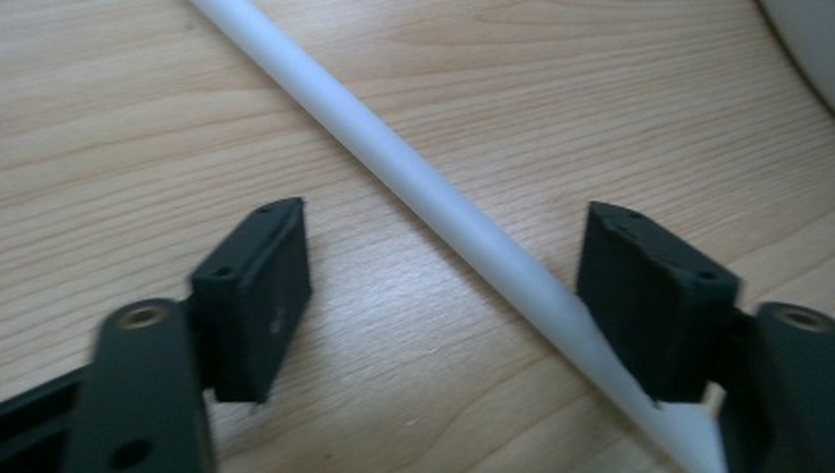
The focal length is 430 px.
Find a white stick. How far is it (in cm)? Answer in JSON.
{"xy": [680, 426], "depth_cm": 7.9}
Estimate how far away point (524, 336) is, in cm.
10.4
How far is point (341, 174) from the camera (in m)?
0.117
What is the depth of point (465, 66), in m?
0.135
